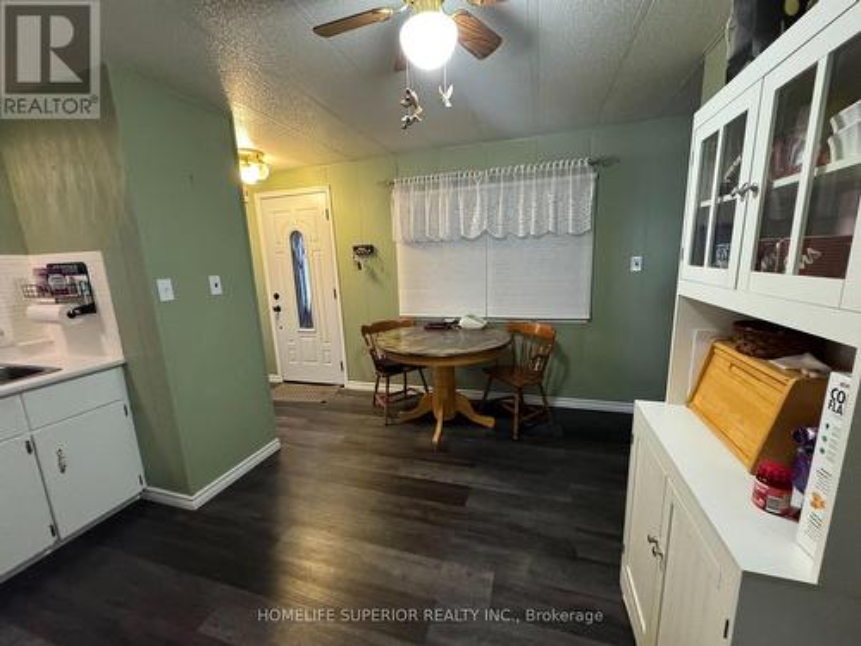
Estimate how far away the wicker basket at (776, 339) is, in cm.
108.7
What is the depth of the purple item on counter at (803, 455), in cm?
80.3
